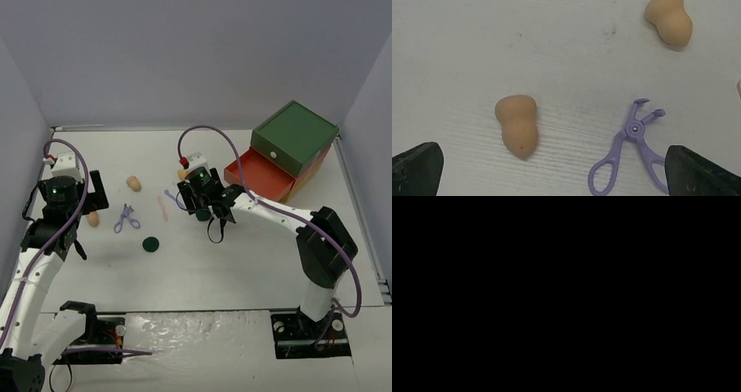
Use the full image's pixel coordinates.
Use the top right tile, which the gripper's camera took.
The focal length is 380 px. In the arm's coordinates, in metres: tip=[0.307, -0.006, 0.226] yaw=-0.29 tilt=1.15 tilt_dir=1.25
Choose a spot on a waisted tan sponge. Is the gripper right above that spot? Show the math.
Waisted tan sponge: at (518, 124)
Where the gripper would land: (547, 187)
Gap right in the picture ≈ -0.028 m
Gap up in the picture ≈ 0.052 m
Picture right, in the arm's axes = (cos(yaw), sin(yaw)) = (cos(-0.29), sin(-0.29)) = (0.958, -0.286)
Picture up, in the arm's axes = (-sin(yaw), cos(yaw)) = (0.286, 0.958)
Move = gap right · picture right + gap up · picture up = -0.028 · (0.958, -0.286) + 0.052 · (0.286, 0.958) = (-0.012, 0.058) m
New position = tip + move = (0.307, -0.006) + (-0.012, 0.058) = (0.295, 0.052) m
Length of the move = √((-0.012)² + 0.058²) = 0.059 m
Lined up (within 0.02 m)? 0.059 ≥ 0.02, so no
